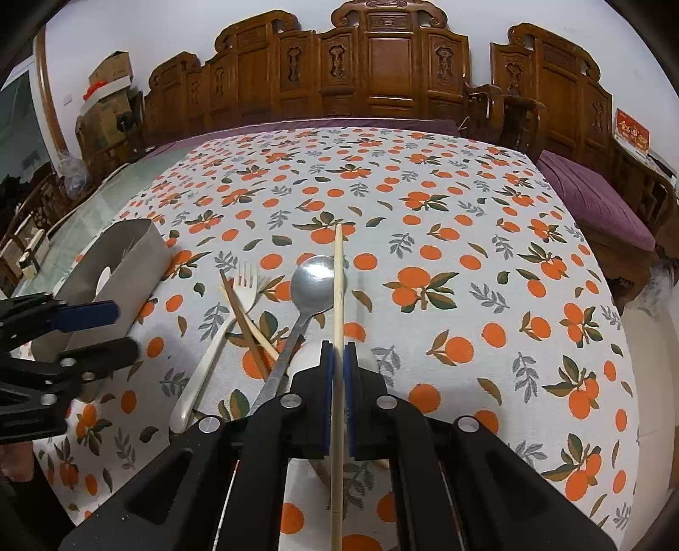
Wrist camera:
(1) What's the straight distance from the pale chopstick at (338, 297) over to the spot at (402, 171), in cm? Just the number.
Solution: 28.2
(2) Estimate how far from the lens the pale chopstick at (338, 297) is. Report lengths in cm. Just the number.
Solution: 14.4
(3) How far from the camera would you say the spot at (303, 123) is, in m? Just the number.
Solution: 0.976
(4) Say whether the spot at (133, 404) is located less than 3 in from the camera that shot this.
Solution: No
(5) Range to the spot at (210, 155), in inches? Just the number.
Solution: 20.1
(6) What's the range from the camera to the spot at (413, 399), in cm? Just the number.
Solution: 14.8
